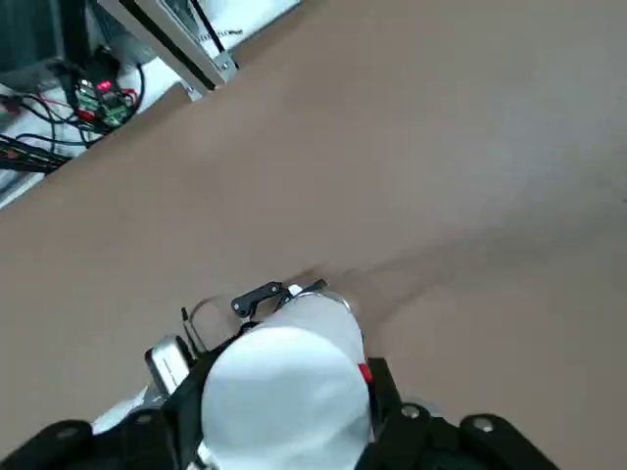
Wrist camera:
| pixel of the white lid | 286,397 |
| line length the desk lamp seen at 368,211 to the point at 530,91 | No desk lamp visible. |
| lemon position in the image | Not in the image. |
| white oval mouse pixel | Not visible. |
